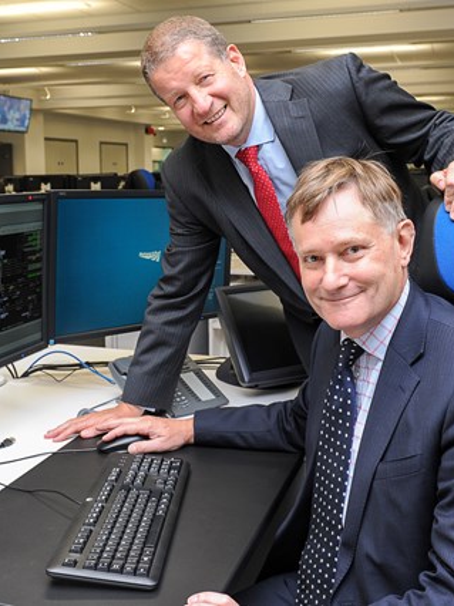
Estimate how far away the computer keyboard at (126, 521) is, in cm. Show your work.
Edge pixels: (136, 454), (101, 584)
Real size ~ 19.4 cm
Size in pixels = sqrt((136 - 101)**2 + (584 - 454)**2) = 135 px
Focal length ~ 770 px
Distance = focal length * real size / size in pixels = 770 * 19.4 / 135 = 110.7 cm
